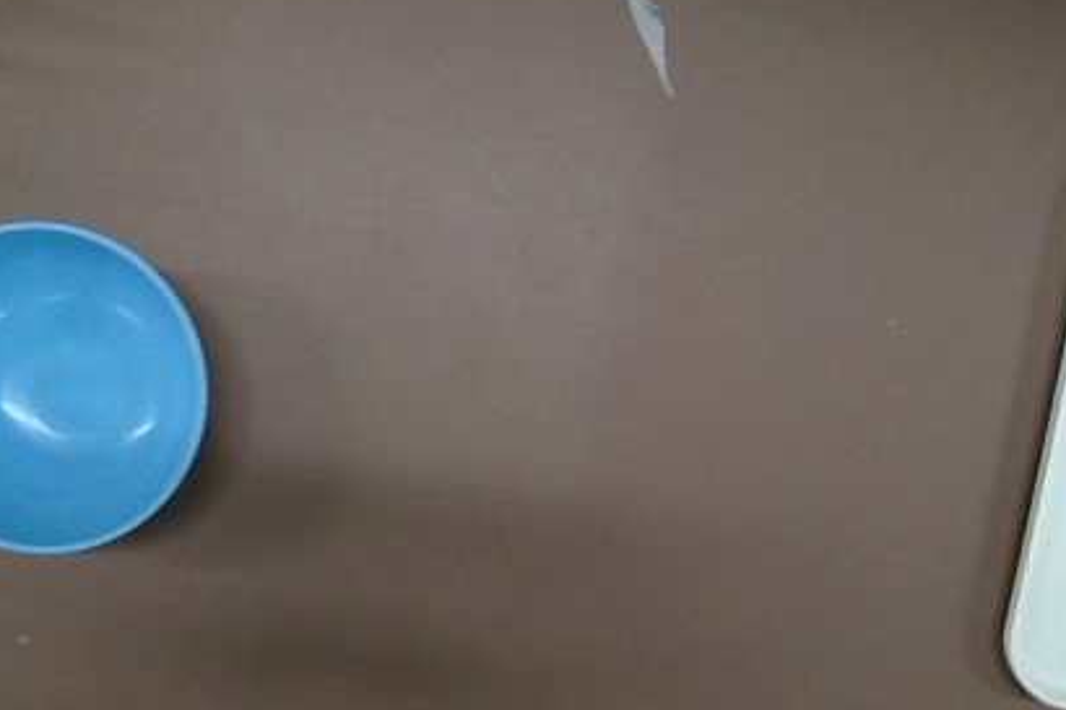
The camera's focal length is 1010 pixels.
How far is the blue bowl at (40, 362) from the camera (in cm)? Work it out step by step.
Real size ~ 13.6 cm
Opposite edges: (40, 222), (40, 552)
Apparent size = 552 - 222 = 330 px
Depth = focal length * real size / apparent size = 1010 * 13.6 / 330 = 41.6 cm
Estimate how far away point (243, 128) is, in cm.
44.7
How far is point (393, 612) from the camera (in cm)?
47.1
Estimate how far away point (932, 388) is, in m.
0.464
